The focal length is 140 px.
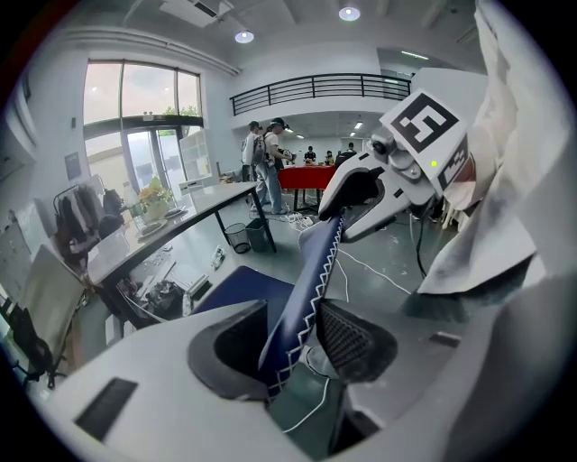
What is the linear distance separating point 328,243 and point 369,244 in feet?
5.179

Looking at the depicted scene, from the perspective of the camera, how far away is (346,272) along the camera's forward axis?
114.8cm

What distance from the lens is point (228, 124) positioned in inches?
159.98

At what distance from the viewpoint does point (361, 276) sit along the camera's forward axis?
1.085 meters

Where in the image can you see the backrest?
(311, 289)

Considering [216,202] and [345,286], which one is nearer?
[216,202]

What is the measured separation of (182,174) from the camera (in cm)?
318.2

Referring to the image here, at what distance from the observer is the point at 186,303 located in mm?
866

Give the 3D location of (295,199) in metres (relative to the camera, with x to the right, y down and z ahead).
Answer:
(0.085, -0.544, 2.300)

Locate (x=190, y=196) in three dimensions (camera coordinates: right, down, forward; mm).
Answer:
(-781, -276, 909)

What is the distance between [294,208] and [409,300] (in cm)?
202.7

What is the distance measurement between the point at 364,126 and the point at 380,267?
6.145 m

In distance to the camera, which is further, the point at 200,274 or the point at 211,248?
the point at 211,248

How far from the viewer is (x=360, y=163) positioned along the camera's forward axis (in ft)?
0.509

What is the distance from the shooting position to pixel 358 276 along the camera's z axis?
1.091 meters

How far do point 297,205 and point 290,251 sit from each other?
1400 millimetres

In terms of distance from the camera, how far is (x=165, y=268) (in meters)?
1.267

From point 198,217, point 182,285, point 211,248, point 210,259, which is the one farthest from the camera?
point 211,248
